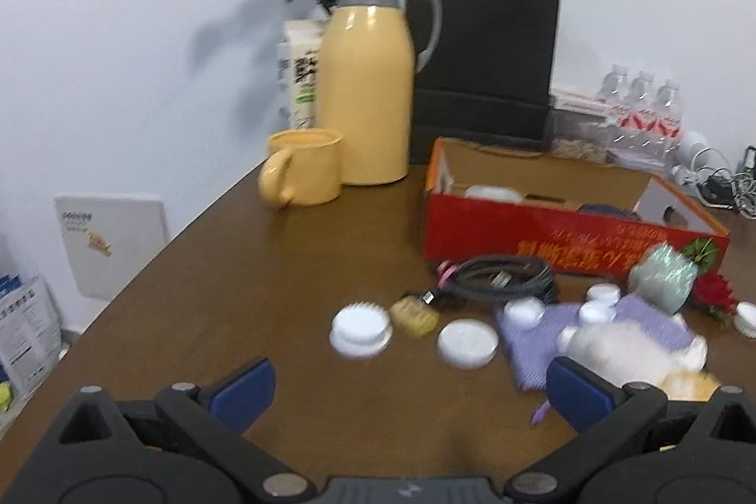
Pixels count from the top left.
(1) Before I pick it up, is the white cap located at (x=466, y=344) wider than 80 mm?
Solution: No.
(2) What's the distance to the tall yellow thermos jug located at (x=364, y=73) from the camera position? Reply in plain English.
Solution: Along the camera's viewing axis, the tall yellow thermos jug located at (x=364, y=73) is 517 mm out.
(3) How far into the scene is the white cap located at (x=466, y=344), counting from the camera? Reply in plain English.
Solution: From the look of it, the white cap located at (x=466, y=344) is 289 mm from the camera.
